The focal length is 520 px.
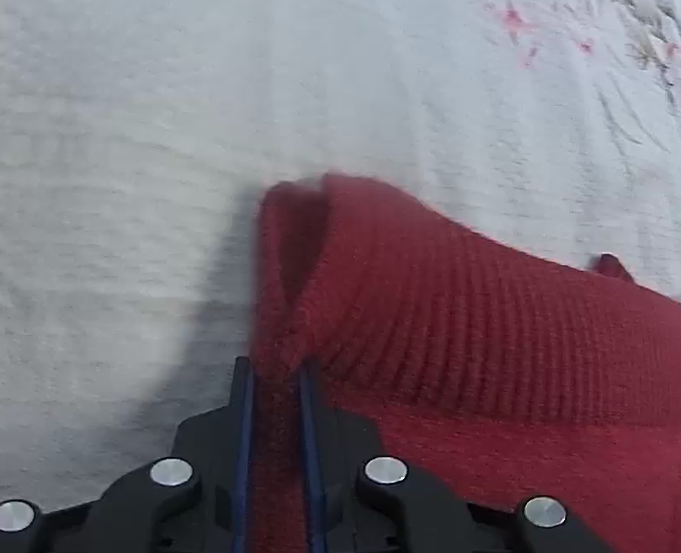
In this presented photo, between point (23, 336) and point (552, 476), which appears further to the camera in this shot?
point (552, 476)

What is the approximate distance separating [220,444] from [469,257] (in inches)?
3.96

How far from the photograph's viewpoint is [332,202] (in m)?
0.138

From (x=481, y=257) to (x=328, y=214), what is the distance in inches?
2.16

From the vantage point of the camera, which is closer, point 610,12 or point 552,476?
point 552,476

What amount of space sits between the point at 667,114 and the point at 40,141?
1.343 ft

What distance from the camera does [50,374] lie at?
0.291ft

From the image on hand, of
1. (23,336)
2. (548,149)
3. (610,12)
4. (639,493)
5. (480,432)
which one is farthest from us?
(610,12)

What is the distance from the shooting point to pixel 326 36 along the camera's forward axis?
0.154 m

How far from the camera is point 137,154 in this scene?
0.110 metres

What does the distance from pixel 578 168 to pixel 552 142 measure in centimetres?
2.2

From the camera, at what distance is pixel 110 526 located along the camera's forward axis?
60mm

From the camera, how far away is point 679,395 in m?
0.208

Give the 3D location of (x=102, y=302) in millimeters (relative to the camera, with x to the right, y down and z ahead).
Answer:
(-48, 6, 98)

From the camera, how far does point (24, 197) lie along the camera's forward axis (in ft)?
0.302

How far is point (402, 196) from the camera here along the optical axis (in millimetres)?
156

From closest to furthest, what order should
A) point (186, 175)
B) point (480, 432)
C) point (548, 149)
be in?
1. point (186, 175)
2. point (480, 432)
3. point (548, 149)

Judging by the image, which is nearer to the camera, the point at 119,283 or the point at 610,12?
the point at 119,283

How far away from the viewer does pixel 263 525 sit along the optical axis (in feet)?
0.348

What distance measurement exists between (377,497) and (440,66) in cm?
16.3

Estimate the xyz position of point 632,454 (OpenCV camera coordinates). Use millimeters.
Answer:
(123, 75, 183)

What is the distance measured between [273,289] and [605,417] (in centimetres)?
14.0

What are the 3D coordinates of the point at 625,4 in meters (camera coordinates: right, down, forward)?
(0.249, -0.219, 0.345)
